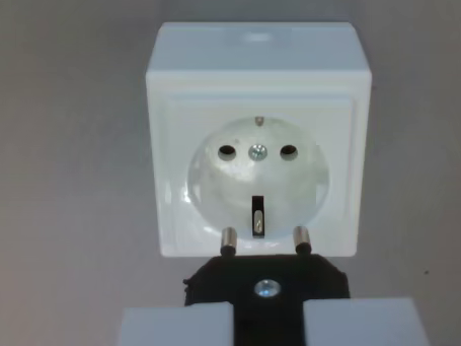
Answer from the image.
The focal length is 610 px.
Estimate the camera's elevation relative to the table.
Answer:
roughly 201 mm
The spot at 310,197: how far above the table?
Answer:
roughly 44 mm
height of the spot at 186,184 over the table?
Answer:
roughly 50 mm
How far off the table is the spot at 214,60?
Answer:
roughly 40 mm
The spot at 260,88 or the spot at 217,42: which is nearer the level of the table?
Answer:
the spot at 217,42
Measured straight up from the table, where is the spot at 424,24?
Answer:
roughly 0 mm
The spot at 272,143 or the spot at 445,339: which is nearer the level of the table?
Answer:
the spot at 445,339
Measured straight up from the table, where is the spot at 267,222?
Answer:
roughly 44 mm
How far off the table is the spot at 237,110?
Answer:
roughly 51 mm
